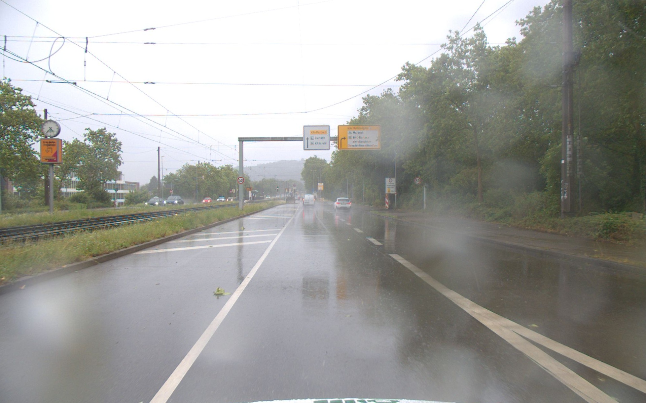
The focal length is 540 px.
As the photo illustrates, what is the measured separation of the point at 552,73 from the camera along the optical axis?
112 feet

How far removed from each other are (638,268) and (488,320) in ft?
22.7

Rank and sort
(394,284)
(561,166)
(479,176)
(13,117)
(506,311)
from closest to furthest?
(506,311), (561,166), (479,176), (394,284), (13,117)

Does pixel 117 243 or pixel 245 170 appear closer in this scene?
pixel 117 243

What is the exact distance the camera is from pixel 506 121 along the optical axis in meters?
42.9

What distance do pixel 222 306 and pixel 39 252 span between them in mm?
5122

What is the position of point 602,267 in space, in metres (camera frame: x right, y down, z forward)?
(6.57, 1.58, 13.02)

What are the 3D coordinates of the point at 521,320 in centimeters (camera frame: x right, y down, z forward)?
(244, 148, 686)

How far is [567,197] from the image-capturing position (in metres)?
22.5

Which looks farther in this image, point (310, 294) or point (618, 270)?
point (310, 294)

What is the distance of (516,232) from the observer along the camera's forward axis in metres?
21.6

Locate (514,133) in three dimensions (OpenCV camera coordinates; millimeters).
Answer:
(13791, -4562, 40115)

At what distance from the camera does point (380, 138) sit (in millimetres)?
45932

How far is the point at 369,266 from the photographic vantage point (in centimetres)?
4616

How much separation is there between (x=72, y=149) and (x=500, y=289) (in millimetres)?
69483

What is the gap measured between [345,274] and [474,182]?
13691 mm

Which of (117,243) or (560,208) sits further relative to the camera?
(560,208)

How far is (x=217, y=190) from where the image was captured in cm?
4584

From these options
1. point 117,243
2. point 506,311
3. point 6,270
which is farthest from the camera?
point 117,243

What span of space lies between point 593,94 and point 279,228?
26.3 m

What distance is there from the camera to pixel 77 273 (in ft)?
34.6

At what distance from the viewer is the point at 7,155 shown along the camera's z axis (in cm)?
5293

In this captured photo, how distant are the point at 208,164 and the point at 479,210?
77.2 feet
